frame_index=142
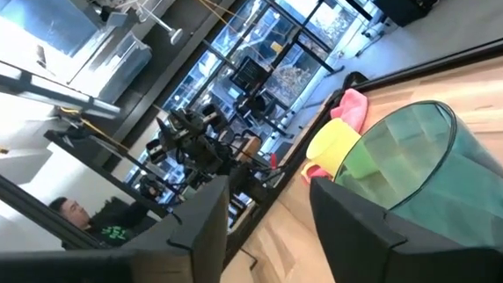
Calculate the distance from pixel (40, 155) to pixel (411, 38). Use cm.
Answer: 482 cm
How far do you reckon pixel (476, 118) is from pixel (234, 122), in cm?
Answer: 431 cm
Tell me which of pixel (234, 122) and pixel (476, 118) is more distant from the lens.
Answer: Pixel (234, 122)
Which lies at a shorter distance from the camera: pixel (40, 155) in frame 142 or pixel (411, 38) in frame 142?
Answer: Pixel (411, 38) in frame 142
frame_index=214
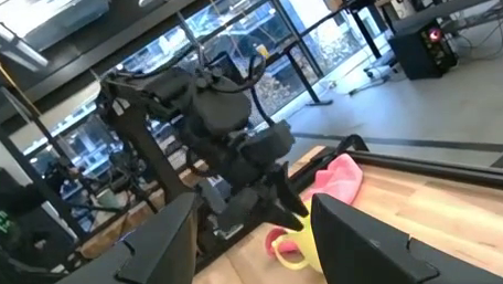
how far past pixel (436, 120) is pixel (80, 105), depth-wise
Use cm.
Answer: 157 cm
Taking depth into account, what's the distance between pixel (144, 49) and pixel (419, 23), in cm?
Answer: 305 cm
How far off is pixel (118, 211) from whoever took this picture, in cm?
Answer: 189 cm
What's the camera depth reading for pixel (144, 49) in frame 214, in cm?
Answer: 438 cm
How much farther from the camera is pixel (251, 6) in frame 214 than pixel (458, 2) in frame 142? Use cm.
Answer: 188 cm
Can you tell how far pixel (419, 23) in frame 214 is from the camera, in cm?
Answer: 348 cm
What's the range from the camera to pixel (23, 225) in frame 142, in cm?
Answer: 330 cm
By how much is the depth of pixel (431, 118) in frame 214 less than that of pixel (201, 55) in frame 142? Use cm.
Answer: 168 cm
